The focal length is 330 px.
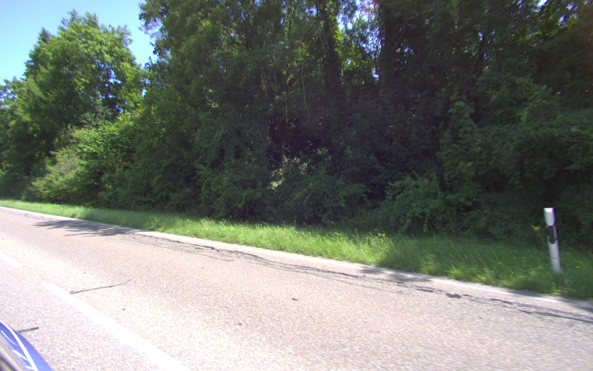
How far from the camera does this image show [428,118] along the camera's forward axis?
12.7m

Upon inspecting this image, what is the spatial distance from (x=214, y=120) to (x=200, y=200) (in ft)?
13.4

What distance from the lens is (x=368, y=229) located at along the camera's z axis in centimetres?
1030

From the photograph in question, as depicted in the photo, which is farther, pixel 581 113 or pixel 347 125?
pixel 347 125

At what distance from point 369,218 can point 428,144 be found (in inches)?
155

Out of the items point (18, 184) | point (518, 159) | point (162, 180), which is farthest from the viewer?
point (18, 184)

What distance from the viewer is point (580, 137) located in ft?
22.2

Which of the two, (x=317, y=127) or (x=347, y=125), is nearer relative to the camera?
(x=347, y=125)

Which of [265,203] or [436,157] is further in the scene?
[265,203]

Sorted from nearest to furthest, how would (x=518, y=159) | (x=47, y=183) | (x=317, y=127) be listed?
1. (x=518, y=159)
2. (x=317, y=127)
3. (x=47, y=183)

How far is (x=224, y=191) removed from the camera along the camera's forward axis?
12537 millimetres

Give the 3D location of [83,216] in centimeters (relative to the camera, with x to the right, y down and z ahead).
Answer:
(-983, 141, 1523)

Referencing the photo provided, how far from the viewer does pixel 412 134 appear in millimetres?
11589

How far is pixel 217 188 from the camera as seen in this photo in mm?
13102

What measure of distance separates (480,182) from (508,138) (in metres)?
2.74

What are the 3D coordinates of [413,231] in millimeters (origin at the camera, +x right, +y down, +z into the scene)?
(3303, 1262, 9574)

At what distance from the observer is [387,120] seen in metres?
12.4

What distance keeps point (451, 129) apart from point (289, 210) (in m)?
6.43

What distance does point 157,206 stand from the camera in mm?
18734

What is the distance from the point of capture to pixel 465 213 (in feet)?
31.3

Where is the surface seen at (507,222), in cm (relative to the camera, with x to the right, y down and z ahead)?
(514, 87, 833)

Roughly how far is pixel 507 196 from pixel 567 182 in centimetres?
128

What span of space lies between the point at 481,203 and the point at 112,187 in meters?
22.0
